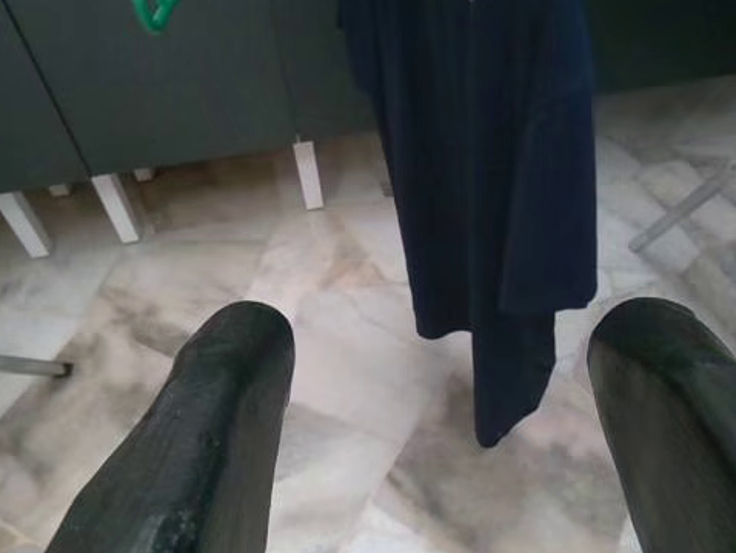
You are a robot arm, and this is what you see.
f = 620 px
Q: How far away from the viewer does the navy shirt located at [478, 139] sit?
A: Around 0.465 m.
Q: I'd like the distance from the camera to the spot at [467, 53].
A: Around 0.459 m.
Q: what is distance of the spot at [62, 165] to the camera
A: Around 1.101 m.
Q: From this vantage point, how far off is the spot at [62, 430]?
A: Around 0.984 m.
